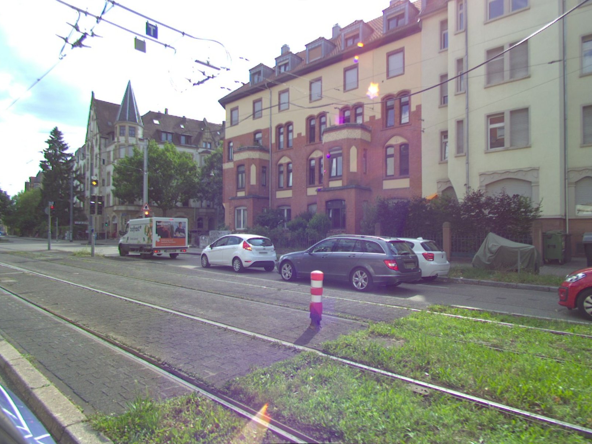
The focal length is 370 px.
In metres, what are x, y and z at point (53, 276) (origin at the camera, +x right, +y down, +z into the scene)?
(-7.54, 1.66, 11.71)

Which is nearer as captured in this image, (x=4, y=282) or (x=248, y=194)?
(x=4, y=282)

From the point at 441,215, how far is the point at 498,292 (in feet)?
24.7

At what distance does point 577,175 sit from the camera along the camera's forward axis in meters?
17.9

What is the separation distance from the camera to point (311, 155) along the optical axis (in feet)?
99.1

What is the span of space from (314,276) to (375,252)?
2125 millimetres

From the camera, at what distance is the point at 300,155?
3091 cm

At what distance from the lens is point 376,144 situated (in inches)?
1021

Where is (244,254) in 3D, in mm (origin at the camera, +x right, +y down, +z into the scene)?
(-1876, 1154, 13681)

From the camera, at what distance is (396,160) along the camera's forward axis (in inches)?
1146

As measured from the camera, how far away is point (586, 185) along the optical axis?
17.9 meters

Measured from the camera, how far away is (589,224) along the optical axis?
1765cm

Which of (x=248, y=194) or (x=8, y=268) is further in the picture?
(x=248, y=194)

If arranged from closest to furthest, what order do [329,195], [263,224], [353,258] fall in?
[353,258]
[329,195]
[263,224]

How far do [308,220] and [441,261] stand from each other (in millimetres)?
16752

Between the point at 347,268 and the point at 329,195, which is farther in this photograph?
the point at 329,195

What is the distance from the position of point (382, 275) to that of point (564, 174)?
14708 millimetres

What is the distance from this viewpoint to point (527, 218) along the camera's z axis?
47.8 ft

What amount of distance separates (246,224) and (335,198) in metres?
9.92

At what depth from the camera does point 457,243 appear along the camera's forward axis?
16.4 meters

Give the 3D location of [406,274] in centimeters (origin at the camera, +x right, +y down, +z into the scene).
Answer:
(276, 126, 911)

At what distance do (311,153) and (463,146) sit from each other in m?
12.8

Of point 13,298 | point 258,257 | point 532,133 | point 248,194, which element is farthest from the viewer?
point 248,194
